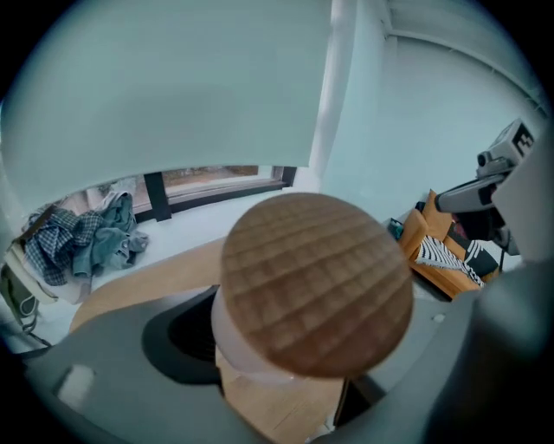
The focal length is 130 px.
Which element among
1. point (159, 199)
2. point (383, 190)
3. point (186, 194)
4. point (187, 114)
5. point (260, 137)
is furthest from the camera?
point (383, 190)

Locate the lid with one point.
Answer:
(316, 282)

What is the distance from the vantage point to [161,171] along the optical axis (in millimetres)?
391

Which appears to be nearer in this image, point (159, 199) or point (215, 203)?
point (159, 199)

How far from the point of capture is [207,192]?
705mm

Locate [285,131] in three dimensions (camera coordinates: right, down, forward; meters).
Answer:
(0.048, -0.492, 0.632)

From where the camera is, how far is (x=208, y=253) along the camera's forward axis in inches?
13.87

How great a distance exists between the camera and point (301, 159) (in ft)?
2.67

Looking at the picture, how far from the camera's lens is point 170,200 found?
55.9 cm

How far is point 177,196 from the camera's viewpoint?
0.61m

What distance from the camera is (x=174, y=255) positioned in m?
0.37

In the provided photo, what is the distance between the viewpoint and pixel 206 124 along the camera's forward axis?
40.1cm

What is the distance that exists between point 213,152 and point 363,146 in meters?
1.26

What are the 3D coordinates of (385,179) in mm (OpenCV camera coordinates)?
(1361, -515, 1311)

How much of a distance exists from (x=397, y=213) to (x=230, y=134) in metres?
2.19

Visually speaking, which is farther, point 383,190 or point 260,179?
point 383,190

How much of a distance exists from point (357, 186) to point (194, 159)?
146.4 cm

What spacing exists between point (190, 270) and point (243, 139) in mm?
561
